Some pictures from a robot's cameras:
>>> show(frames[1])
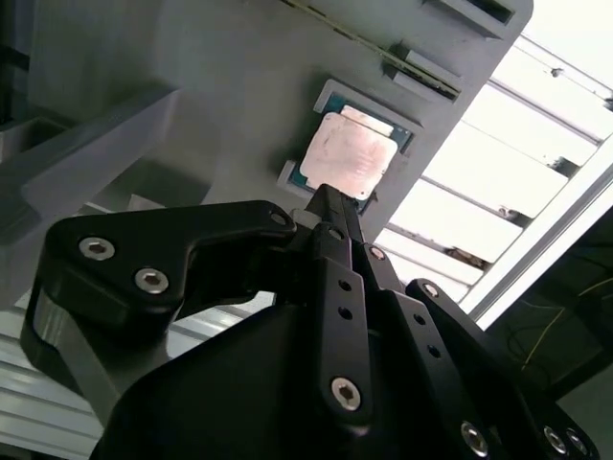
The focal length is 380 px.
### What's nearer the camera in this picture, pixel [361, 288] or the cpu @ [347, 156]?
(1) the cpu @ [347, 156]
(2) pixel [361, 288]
2

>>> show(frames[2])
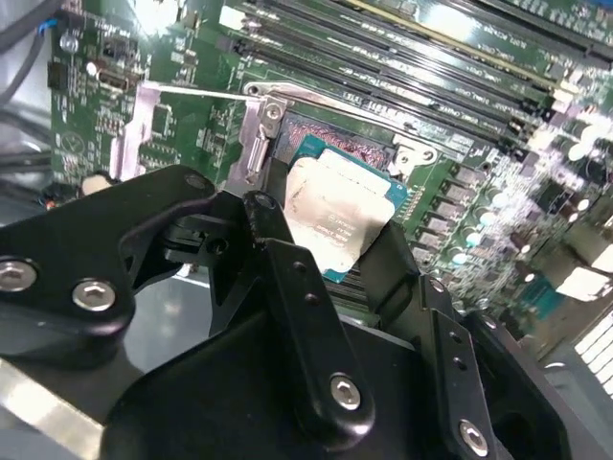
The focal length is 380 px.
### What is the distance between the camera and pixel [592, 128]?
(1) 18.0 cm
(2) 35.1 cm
1

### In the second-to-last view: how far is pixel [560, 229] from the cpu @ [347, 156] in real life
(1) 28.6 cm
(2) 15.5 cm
2

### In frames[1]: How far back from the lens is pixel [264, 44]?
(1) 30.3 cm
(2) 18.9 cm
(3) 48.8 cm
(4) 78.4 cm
2

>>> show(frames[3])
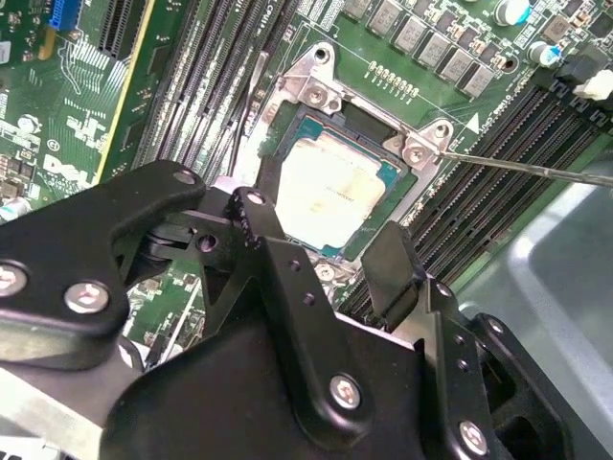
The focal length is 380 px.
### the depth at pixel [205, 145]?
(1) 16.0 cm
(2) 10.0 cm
1

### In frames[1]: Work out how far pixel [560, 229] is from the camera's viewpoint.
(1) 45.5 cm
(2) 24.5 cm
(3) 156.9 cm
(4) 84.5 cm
2

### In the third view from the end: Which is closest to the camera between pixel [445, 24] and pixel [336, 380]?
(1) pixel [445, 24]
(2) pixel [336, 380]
2

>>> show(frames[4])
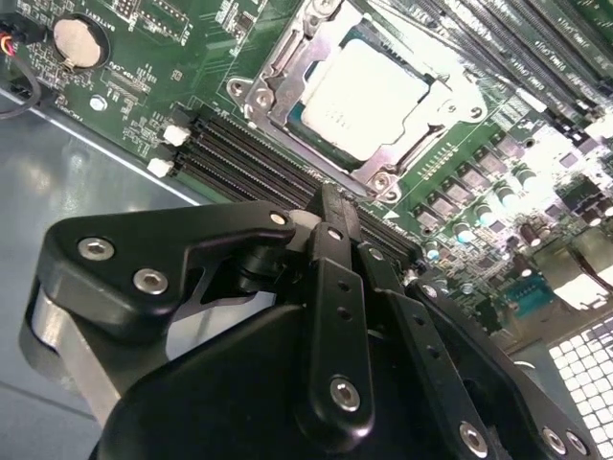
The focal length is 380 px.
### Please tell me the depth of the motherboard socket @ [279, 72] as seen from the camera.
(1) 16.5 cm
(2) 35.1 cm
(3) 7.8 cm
1

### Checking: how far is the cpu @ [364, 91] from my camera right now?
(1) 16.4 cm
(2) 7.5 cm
1

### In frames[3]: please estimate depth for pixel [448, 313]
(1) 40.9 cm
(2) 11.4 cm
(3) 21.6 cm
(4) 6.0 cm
2

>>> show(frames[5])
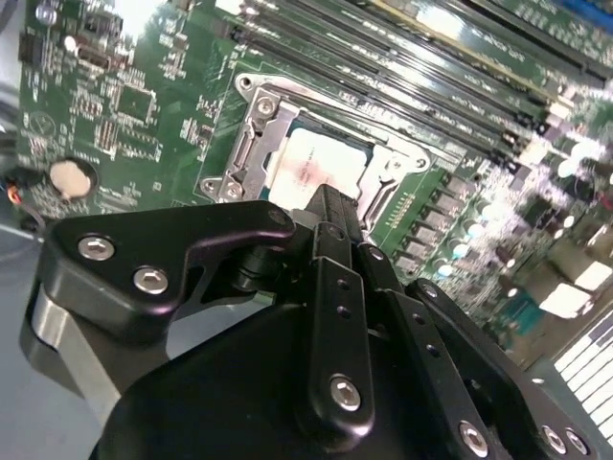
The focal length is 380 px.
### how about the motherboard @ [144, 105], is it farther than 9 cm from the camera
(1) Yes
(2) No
1

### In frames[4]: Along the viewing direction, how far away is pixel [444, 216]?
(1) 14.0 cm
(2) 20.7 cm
2

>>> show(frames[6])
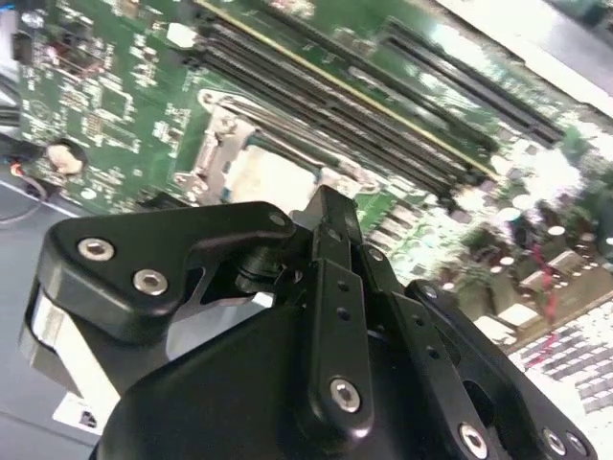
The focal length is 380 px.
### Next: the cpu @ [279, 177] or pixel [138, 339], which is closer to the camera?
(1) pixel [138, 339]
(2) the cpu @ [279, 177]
1

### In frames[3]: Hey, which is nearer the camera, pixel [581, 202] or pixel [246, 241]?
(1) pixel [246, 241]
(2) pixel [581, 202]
1

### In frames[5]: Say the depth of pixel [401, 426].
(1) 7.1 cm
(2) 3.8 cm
1

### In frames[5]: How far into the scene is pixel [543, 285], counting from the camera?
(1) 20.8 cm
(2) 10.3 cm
1

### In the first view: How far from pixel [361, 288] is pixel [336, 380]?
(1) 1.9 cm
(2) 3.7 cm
2

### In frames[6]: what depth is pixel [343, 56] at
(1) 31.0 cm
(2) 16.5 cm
2

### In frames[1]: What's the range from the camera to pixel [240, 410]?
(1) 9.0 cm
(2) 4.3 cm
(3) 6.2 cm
3

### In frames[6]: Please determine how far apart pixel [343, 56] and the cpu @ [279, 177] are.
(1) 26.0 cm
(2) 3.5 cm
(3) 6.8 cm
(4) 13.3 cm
3

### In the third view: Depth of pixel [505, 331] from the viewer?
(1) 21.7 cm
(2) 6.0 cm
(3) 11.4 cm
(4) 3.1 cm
3

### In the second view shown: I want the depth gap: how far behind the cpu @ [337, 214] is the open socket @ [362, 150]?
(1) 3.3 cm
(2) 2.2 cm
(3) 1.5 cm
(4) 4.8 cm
4

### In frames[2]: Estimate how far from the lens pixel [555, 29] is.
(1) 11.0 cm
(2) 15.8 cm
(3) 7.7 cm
2

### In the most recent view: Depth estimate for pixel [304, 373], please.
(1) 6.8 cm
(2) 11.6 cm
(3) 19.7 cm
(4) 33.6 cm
1

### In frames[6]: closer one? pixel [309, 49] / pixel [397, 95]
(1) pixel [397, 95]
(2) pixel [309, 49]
2

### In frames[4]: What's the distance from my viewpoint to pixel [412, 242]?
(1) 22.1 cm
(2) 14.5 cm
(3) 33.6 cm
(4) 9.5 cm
1

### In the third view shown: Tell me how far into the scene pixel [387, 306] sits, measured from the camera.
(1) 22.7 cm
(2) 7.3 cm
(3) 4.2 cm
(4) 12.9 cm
4

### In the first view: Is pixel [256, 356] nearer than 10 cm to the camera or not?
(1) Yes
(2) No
1

